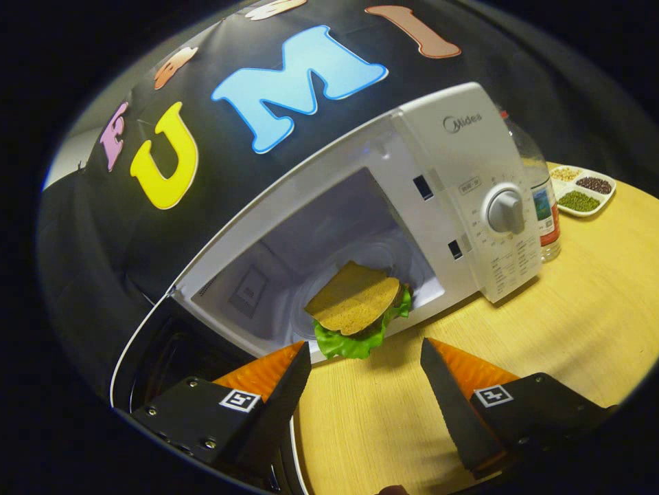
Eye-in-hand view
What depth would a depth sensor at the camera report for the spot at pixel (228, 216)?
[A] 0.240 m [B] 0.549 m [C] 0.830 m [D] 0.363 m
[B]
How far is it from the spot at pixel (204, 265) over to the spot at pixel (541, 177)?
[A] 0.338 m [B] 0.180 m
[A]
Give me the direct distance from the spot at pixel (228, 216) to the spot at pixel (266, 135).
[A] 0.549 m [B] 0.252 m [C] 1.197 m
[B]
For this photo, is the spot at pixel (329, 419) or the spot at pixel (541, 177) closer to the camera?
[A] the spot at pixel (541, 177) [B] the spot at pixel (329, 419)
[A]
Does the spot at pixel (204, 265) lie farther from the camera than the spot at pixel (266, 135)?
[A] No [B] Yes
[A]
